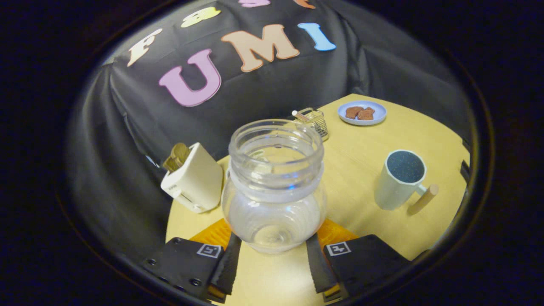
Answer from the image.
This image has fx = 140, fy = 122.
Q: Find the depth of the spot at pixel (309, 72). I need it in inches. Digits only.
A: 23.9
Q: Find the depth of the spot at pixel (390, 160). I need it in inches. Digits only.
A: 6.9
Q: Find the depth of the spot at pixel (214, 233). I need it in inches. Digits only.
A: 3.5
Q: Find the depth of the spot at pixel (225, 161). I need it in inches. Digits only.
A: 20.6
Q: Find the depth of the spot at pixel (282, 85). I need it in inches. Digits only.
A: 24.2
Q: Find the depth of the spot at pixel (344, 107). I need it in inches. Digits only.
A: 20.1
